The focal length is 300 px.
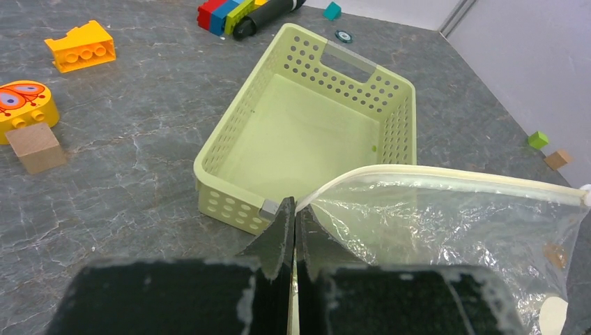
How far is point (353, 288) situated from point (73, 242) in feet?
1.000

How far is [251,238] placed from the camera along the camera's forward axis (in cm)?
31.3

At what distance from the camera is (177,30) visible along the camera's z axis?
457 mm

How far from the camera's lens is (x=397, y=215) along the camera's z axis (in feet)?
0.607

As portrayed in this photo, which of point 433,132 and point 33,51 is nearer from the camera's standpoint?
point 33,51

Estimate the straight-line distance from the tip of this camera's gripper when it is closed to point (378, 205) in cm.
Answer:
5.6

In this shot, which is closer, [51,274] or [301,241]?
[301,241]

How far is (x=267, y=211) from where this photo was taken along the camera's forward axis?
24.1 cm

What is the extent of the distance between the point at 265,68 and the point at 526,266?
0.331 meters

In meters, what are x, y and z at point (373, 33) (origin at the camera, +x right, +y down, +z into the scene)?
(0.168, -0.306, 0.683)

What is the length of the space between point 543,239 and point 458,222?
0.071m

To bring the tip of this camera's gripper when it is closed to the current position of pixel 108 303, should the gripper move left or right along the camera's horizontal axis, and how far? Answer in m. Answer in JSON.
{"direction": "left", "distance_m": 0.018}

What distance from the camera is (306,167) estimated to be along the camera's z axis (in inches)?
15.35

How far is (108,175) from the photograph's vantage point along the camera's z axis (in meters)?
0.299

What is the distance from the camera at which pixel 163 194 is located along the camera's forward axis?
0.307 meters

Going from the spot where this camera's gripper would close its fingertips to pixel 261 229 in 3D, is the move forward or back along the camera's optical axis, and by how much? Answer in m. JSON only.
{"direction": "forward", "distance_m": 0.142}

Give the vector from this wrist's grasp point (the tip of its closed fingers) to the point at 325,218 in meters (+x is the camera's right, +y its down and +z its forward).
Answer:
(0.016, 0.008, 0.012)

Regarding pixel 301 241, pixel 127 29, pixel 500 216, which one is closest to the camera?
pixel 301 241

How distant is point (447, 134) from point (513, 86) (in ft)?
1.043

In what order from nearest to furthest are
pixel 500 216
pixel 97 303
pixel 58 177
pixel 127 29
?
1. pixel 97 303
2. pixel 500 216
3. pixel 58 177
4. pixel 127 29

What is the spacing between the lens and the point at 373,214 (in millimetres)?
178

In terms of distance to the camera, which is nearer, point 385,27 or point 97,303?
point 97,303

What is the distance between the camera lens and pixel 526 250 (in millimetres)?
212

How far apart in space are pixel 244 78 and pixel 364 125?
19.9 centimetres

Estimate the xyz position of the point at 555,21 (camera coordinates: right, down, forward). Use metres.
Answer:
(0.546, -0.313, 0.640)

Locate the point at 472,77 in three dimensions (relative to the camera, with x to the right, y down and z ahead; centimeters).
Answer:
(42.5, -22.5, 73.9)

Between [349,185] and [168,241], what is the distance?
8.02 inches
